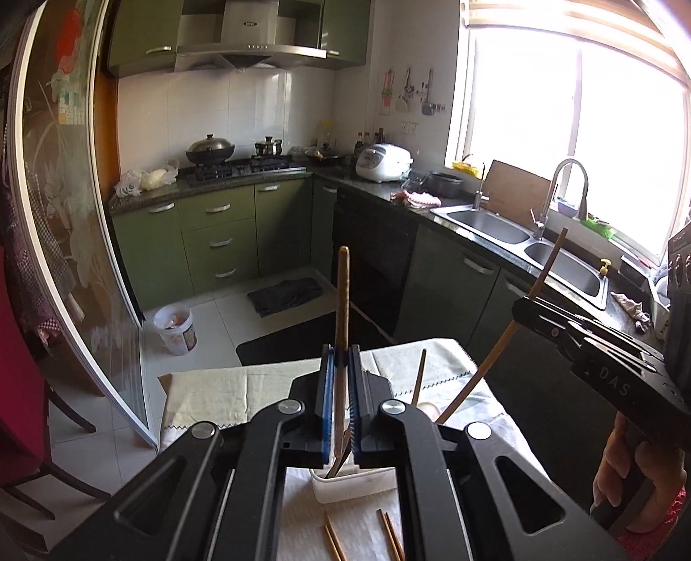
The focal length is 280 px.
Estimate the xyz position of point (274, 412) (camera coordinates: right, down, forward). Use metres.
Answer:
(-0.021, 0.039, 0.072)

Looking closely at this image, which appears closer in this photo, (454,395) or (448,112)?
(454,395)

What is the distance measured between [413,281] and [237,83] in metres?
1.811

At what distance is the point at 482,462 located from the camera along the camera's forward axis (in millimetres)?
50

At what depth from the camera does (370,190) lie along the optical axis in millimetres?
1325

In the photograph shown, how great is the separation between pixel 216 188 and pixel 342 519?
1.549m

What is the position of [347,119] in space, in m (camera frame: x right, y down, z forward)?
(0.024, -1.271, 1.910)

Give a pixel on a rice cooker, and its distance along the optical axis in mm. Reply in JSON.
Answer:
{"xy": [380, 161], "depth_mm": 1399}

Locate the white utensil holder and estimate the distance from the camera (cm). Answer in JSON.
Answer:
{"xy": [355, 483], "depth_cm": 21.5}

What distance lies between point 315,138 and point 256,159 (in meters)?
0.636

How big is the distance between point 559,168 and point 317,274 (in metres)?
1.679

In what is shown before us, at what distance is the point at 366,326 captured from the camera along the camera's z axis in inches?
62.84

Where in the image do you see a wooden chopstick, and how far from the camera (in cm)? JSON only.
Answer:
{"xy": [342, 307], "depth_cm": 13.1}

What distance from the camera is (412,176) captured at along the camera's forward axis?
1521mm

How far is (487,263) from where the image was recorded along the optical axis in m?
0.868

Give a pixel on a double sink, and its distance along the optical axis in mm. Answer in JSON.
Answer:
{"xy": [520, 234], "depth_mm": 1055}

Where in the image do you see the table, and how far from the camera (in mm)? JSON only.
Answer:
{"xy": [207, 395], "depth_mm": 405}

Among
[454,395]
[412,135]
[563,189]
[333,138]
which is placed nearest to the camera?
[454,395]

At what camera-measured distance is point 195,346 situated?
1.360 metres

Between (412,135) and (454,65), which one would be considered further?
(412,135)

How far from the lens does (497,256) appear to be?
2.715 ft

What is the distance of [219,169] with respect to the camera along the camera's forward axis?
59.31 inches
